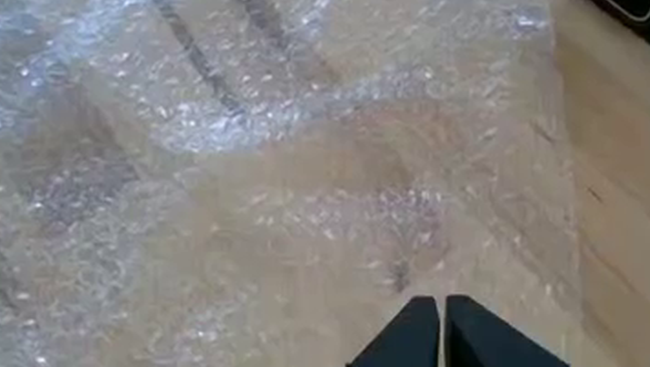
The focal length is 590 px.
depth gap the sheet near (201, 161) vs point (371, 267): 1.5 inches.
depth gap point (119, 88) vs point (345, 185): 1.9 inches.
camera-to-point (209, 161) distance: 9.6 inches.
point (497, 79) observed depth: 9.0 inches.
